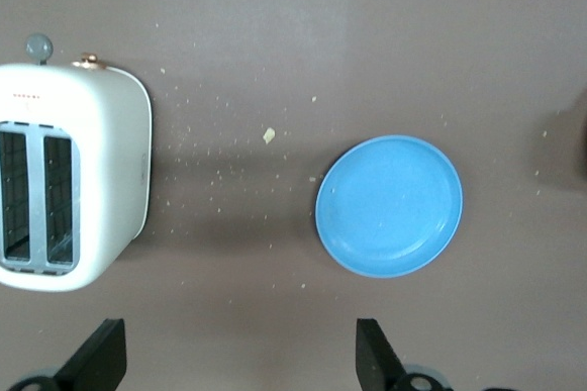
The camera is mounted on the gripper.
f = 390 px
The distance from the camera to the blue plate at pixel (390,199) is 53.8 centimeters.
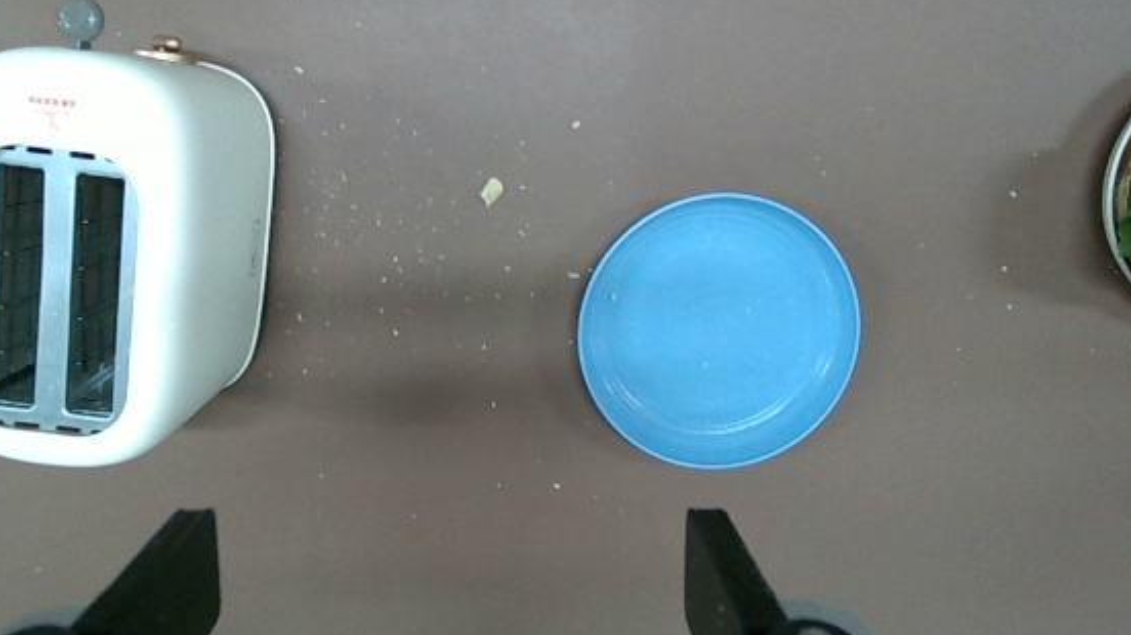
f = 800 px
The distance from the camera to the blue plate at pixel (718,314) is 56.9 centimeters.
